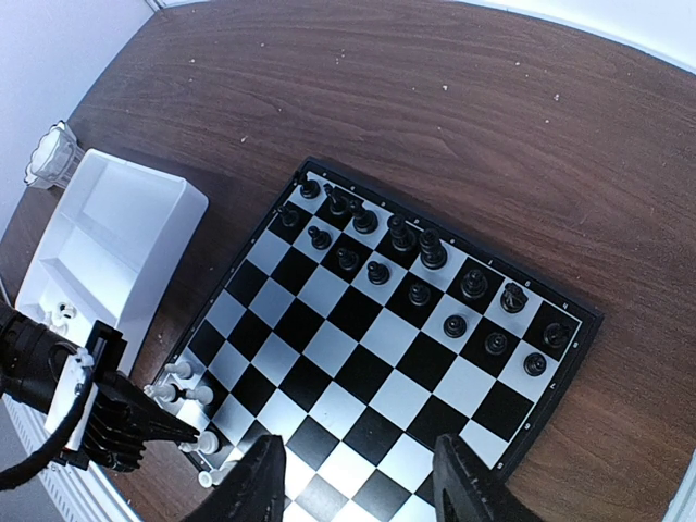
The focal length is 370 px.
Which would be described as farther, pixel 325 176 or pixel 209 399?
pixel 325 176

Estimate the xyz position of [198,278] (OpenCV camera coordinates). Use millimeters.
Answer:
(-152, 20, 341)

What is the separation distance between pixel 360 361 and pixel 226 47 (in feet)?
1.637

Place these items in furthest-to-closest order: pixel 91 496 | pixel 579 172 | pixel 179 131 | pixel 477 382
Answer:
pixel 179 131 > pixel 91 496 > pixel 579 172 > pixel 477 382

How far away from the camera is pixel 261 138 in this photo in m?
0.380

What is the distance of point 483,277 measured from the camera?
0.245m

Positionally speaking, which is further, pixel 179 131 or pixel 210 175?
pixel 179 131

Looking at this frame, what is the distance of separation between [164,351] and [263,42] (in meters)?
0.423

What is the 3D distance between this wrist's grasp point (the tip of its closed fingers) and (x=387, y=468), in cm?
15.9

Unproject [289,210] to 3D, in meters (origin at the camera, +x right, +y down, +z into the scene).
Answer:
(-0.055, -0.041, 0.313)

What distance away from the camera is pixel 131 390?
0.196 m

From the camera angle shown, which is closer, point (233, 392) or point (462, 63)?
point (233, 392)

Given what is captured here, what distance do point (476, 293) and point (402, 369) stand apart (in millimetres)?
73

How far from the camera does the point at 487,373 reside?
22.7cm

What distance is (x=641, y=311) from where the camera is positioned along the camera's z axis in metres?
0.219

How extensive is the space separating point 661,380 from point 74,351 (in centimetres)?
41.1

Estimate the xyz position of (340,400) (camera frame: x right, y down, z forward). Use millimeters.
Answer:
(-9, 101, 248)

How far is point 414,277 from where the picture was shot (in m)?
0.263

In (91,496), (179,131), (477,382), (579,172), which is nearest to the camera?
(477,382)

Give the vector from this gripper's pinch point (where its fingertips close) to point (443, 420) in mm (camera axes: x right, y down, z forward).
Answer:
(58, 53, 133)

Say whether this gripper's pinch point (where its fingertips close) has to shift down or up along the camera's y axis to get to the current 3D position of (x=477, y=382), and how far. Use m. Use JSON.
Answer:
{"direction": "down", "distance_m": 0.028}

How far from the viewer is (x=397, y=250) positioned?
10.78 inches

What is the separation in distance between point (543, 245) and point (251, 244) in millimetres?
242

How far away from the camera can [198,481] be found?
0.270 meters

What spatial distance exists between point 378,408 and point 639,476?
20.8 cm

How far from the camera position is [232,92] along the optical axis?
429mm

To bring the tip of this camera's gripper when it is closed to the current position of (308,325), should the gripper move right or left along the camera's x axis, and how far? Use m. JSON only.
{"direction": "left", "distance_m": 0.036}
